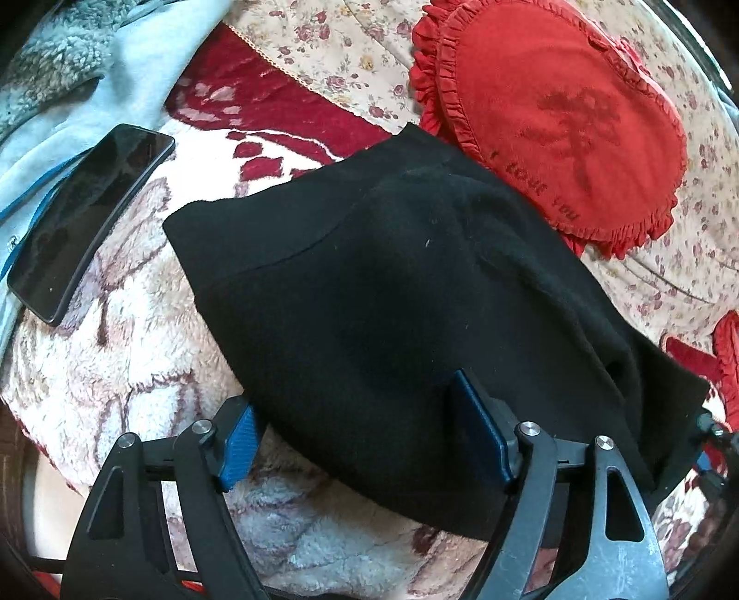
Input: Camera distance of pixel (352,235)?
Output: 12.5 centimeters.
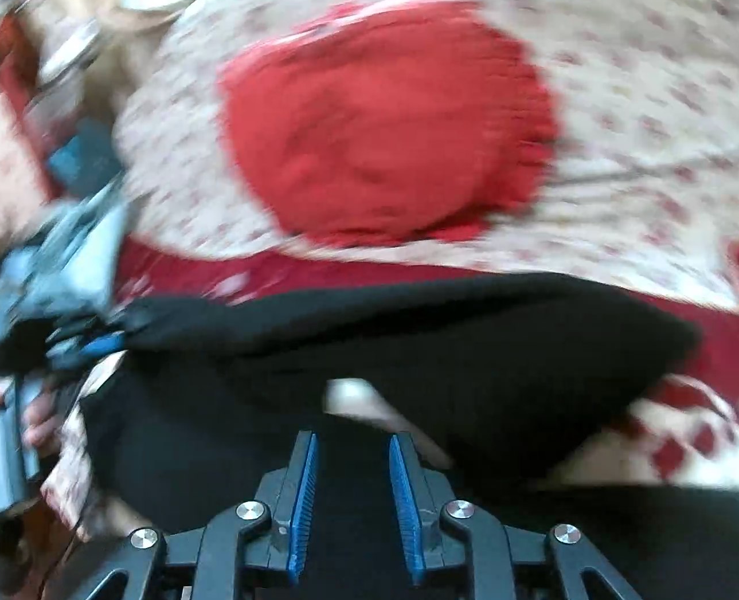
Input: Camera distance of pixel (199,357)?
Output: 24.9 centimeters.
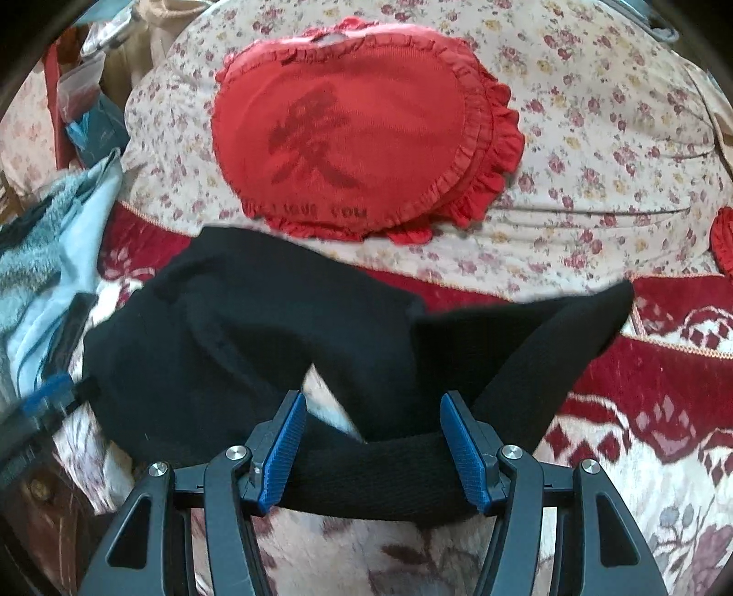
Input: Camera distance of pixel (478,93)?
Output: 21.3 centimeters.
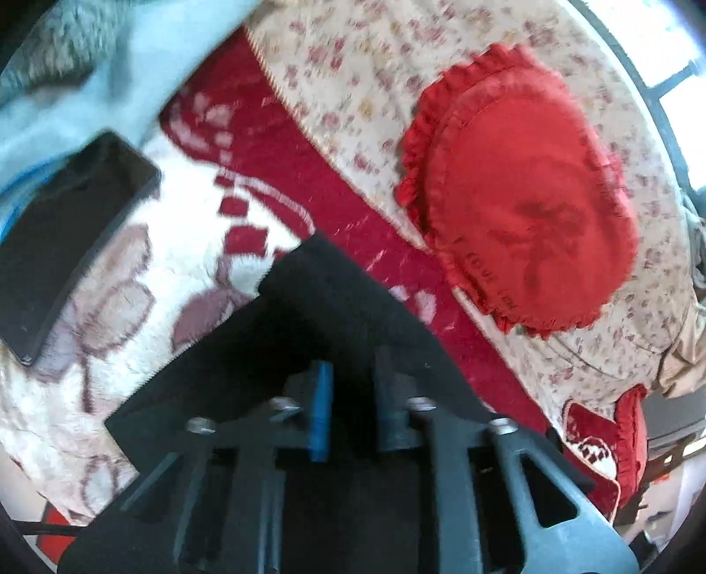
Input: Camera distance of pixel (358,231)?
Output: 23.3 centimeters.
